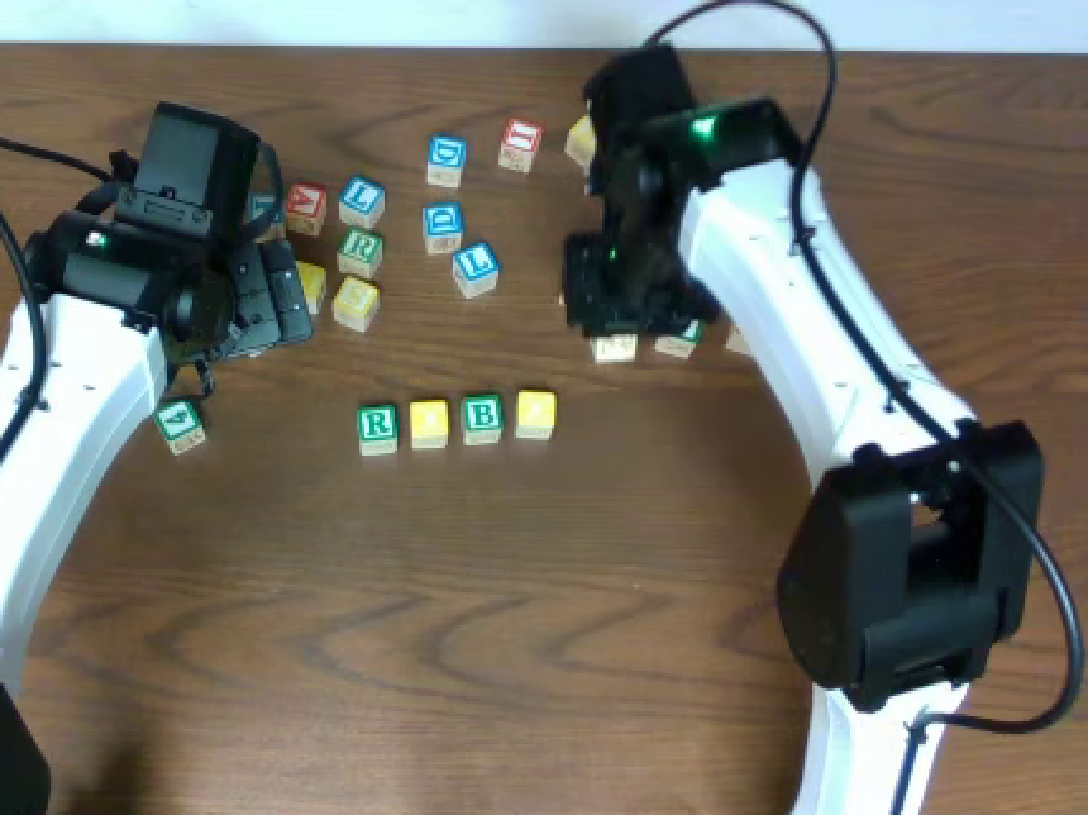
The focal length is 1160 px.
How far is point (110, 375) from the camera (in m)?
0.500
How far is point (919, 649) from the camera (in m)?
0.523
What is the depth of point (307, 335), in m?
0.737
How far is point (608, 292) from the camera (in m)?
0.776
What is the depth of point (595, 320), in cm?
77.5
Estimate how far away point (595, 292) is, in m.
0.780
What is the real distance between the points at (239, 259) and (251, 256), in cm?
0.8
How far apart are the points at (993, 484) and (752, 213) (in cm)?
17.6
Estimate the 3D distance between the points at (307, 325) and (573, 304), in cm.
18.1
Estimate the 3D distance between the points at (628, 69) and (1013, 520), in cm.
34.1
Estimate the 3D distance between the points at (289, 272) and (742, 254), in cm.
29.3
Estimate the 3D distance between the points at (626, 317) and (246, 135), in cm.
29.6
